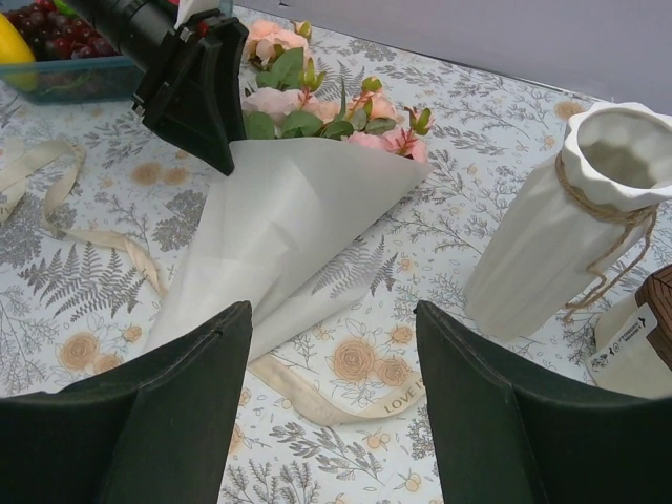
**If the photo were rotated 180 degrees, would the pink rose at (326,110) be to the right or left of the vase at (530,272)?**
right

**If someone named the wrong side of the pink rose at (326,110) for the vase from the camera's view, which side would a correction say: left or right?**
right

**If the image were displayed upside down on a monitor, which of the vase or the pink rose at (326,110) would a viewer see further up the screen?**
the vase

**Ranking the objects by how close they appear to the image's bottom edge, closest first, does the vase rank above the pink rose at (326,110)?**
yes

